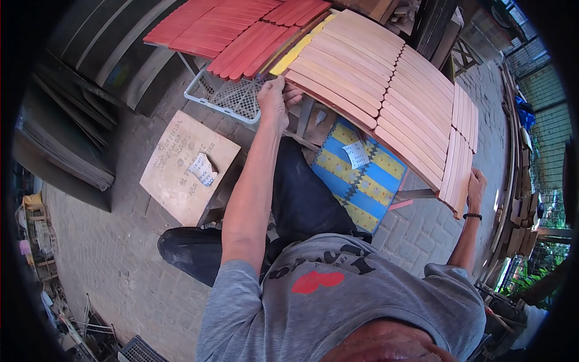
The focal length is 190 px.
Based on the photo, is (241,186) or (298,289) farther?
(241,186)

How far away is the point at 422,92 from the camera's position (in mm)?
380

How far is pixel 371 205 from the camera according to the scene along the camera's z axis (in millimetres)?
740

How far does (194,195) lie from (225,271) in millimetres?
397

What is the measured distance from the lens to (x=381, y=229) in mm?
932

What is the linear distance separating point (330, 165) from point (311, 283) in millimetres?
542

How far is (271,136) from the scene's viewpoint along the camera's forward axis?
35.0 centimetres

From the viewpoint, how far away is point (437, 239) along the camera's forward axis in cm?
94.1

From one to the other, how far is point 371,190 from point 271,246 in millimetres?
484

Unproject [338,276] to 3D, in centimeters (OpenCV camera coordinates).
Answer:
(6.8, 14.7, 25.4)

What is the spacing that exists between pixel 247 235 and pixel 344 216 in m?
0.31

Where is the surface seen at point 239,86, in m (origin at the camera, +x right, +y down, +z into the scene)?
(-0.254, -0.437, 0.743)

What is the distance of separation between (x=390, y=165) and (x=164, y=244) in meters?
0.88

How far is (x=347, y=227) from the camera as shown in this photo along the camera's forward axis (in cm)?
48.5

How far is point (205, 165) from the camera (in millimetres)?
560

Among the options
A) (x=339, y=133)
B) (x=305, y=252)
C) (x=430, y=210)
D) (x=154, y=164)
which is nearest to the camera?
(x=305, y=252)

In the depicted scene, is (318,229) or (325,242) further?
(318,229)

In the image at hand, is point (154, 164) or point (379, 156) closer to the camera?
point (154, 164)

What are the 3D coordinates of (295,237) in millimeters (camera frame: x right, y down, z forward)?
(3, 147, 479)

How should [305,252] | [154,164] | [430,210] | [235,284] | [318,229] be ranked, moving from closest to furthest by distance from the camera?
[235,284], [305,252], [318,229], [154,164], [430,210]

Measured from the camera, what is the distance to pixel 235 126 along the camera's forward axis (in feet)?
3.04

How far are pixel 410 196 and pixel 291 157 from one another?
55.3 cm

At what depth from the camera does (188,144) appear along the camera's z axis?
564mm
